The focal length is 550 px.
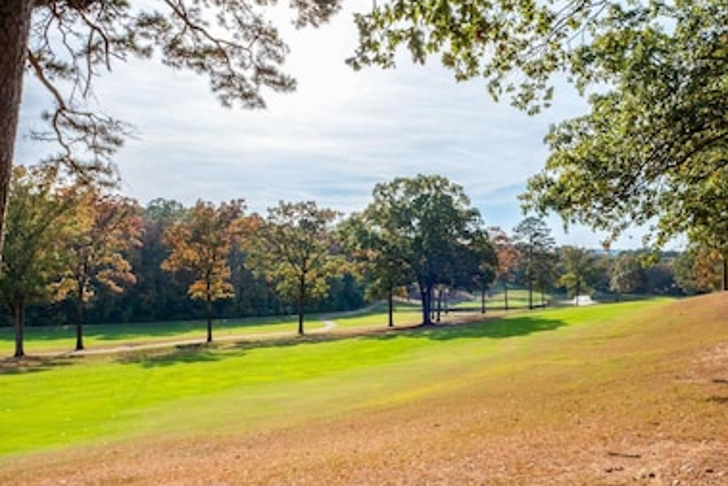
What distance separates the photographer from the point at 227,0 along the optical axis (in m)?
10.4

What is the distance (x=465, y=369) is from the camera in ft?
74.3

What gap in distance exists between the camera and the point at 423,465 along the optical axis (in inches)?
302

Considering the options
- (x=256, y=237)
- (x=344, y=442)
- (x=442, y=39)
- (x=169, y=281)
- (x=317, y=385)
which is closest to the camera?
(x=442, y=39)

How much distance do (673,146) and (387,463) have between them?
32.3ft

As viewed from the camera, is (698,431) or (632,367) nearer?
(698,431)

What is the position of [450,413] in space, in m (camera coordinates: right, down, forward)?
(2.04, 3.97, 12.38)

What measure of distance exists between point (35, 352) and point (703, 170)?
146ft

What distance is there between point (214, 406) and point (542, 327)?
97.9ft

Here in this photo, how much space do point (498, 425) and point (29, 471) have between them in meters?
8.18

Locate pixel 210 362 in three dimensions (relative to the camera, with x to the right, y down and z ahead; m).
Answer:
(-8.43, 6.82, 32.34)

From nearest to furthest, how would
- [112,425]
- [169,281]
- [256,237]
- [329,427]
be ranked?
[329,427]
[112,425]
[256,237]
[169,281]

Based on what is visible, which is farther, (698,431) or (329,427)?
(329,427)

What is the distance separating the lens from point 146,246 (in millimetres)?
82653

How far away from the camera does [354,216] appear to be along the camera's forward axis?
59.2 metres

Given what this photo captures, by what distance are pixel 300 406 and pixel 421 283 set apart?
43.6m

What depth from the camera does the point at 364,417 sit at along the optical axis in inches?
525

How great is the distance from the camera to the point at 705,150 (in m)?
13.5

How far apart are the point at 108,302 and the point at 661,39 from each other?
76.6 m

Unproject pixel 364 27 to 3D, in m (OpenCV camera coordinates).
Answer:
(0.05, -2.68, 7.09)

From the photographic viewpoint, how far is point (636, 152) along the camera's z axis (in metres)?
12.3

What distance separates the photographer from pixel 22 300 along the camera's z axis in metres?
37.6

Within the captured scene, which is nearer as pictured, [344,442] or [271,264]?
[344,442]
